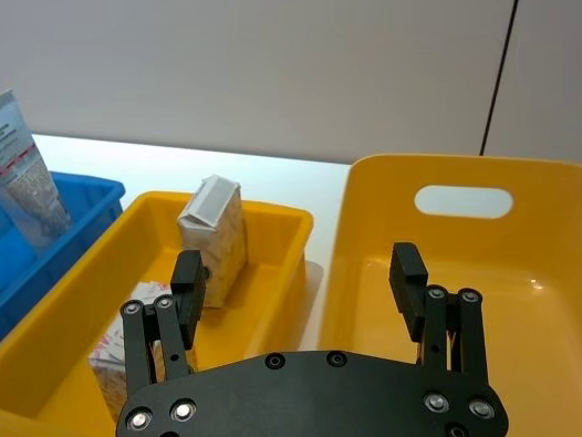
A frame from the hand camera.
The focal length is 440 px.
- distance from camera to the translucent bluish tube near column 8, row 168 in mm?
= 385
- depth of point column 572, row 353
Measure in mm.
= 351
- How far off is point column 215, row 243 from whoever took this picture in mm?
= 347
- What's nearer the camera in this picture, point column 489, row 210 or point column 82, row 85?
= point column 489, row 210
